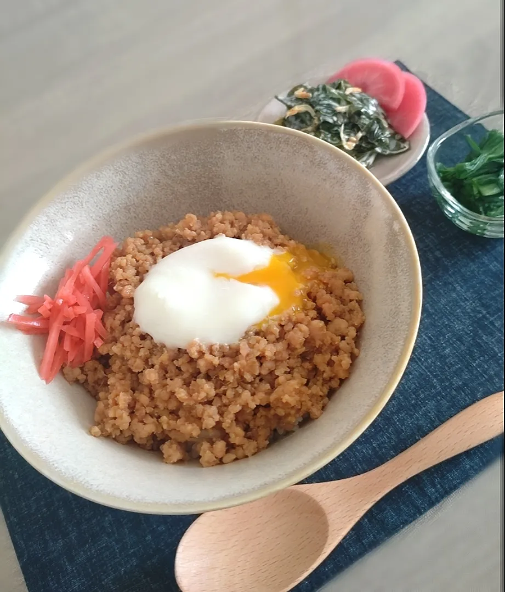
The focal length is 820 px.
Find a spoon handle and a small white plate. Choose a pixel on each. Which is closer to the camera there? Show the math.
Spoon handle: at (443, 443), depth ≈ 33.8 cm
Small white plate: at (380, 164), depth ≈ 41.7 cm
Compare the depths: 33.8 < 41.7
Closer to the camera: spoon handle
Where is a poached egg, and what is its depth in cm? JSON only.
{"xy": [220, 290], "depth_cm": 34.3}
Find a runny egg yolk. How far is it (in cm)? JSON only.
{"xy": [287, 276], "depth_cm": 34.7}
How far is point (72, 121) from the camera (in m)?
0.51
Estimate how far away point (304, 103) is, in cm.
43.3
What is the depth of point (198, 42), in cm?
53.0
